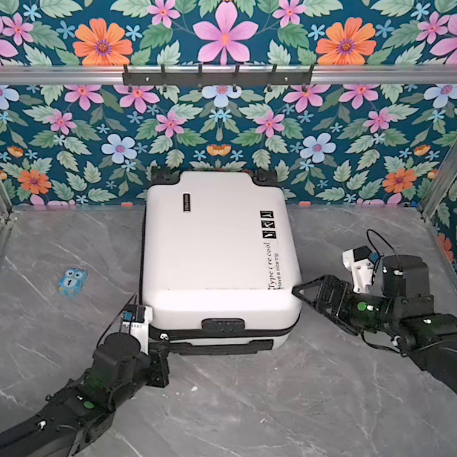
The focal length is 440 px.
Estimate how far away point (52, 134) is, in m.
1.073
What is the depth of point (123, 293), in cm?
104.9
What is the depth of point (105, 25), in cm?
87.4
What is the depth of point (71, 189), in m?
1.214
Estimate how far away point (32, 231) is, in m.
1.185
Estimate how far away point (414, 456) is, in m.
0.823
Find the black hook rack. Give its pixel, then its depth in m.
(162, 78), 0.929 m
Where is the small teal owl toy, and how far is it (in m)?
(72, 281), 1.050 m
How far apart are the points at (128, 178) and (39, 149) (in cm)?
23.4
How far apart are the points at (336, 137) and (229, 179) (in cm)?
31.8
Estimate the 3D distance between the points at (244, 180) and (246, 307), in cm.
30.9
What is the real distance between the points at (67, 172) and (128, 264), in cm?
30.1
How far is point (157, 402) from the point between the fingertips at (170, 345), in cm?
12.5
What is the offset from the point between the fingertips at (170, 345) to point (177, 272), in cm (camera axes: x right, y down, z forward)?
1.3, -14.5, -2.7
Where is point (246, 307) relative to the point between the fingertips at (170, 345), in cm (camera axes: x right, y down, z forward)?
14.1, -8.1, -4.8
